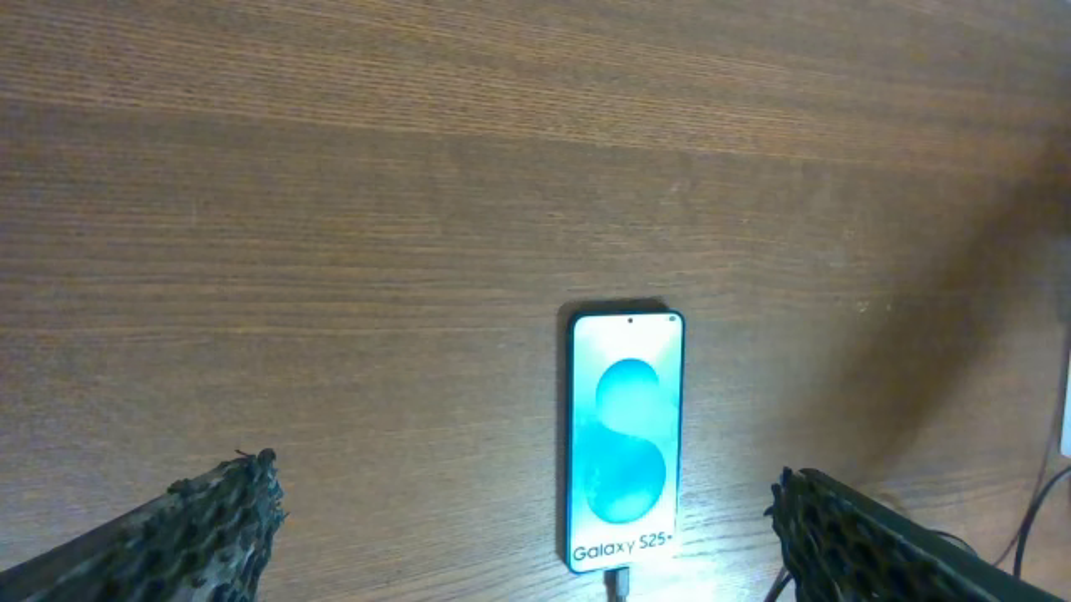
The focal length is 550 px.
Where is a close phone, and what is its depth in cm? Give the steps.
Location: (626, 345)
Opposite edges: (623, 565), (626, 314)
Apparent size = √((626 - 623)² + (565 - 314)²) = 251 px
Real size ≈ 15.6 cm
Distance from the camera = focal length × real size / apparent size = 550 × 15.6 / 251 = 34.2 cm
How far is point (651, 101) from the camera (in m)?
0.325
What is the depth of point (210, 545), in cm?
7.8
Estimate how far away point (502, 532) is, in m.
0.315
